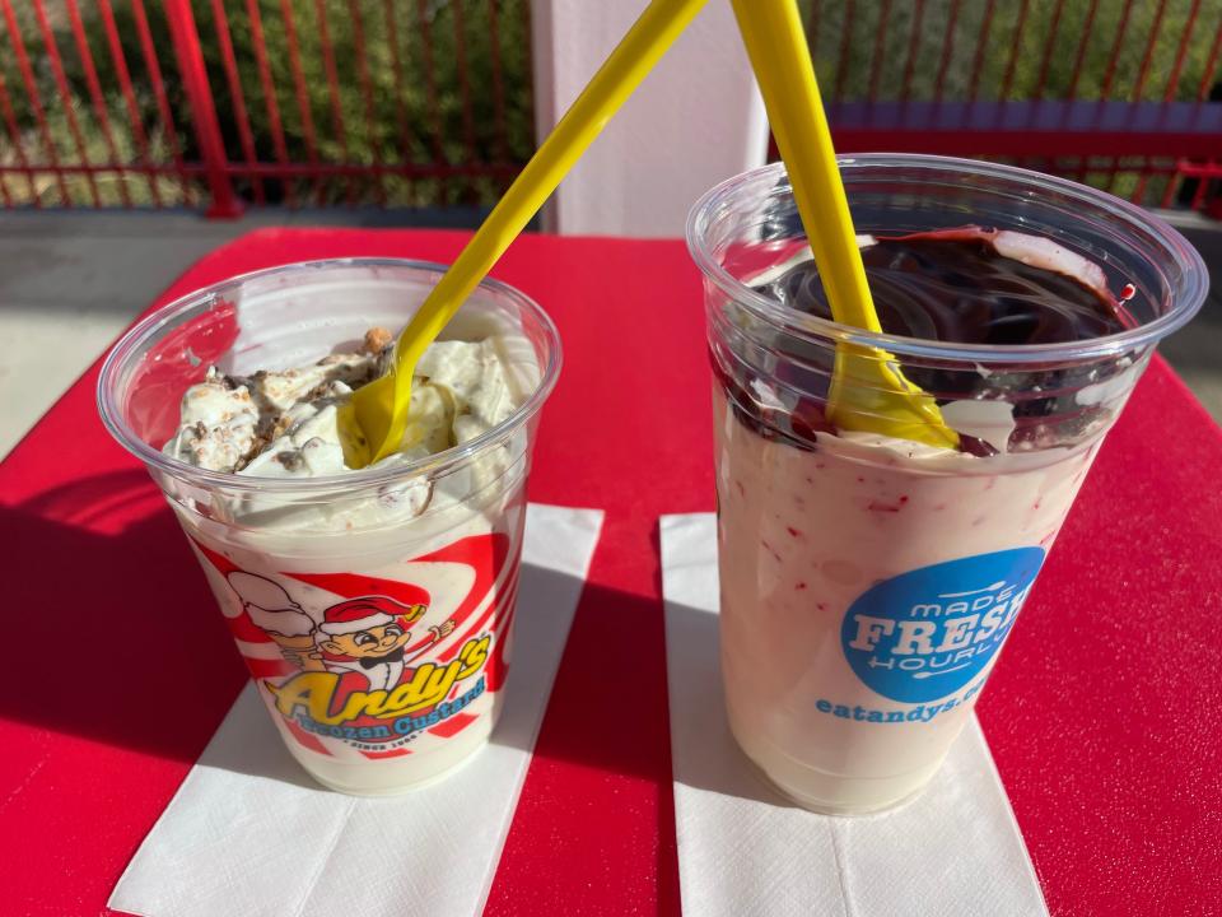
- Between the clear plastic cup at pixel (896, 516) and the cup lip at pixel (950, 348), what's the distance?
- 1.4 inches
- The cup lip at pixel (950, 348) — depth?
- 9.1 inches
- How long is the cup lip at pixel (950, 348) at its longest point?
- 3.8 inches
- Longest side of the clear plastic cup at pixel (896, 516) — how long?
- 5.3 inches
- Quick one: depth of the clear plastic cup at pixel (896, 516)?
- 9.8 inches
